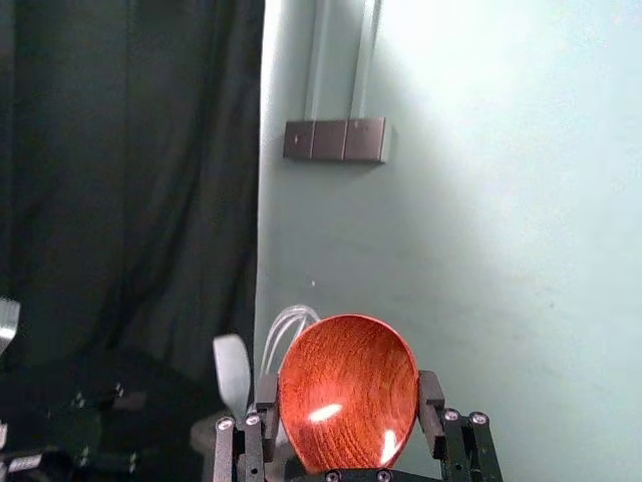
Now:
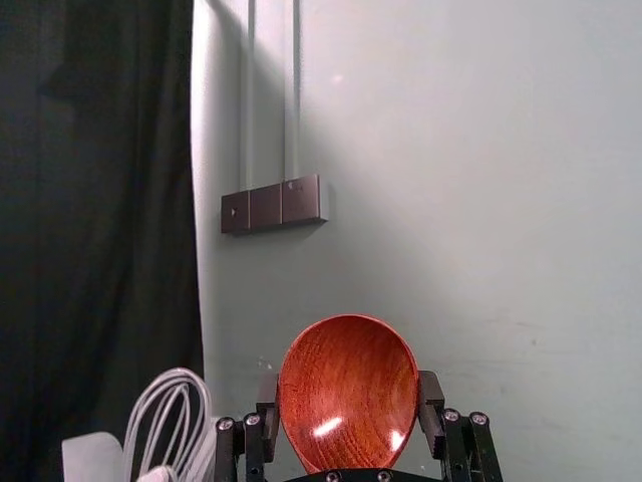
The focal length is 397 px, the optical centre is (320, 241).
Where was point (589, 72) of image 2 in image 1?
out of view
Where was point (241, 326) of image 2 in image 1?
[291, 244]
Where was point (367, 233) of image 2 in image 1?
[422, 181]
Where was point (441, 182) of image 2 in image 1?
[503, 145]
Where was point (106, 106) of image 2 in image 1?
[187, 19]
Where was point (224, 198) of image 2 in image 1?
[288, 124]
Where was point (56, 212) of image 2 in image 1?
[142, 123]
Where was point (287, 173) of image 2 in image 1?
[353, 109]
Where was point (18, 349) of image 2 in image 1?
[112, 241]
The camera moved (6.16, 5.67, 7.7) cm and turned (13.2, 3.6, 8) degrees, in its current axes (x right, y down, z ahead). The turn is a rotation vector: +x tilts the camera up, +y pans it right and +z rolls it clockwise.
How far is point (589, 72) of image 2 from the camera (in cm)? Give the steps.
Match in image 1: out of view, so can't triangulate
Depth: about 58.4 cm
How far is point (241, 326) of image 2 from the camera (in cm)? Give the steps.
Match in image 1: (291, 244)
Lens distortion: small
With the camera's turn undone = (291, 244) rotated by (-13.2, -3.6, -8) degrees = (272, 343)
Parallax in x = 272 - 241 = 31 px
Pixels from centre = 272 - 320 = -48 px
Depth = (focal length * move right - pixels from centre * move ahead) / parallax = (397 * 6.16 - (-48) * 7.7) / 31 = (2445.52 - (-369.6)) / 31 = 2815.12 / 31 = 90.8 cm
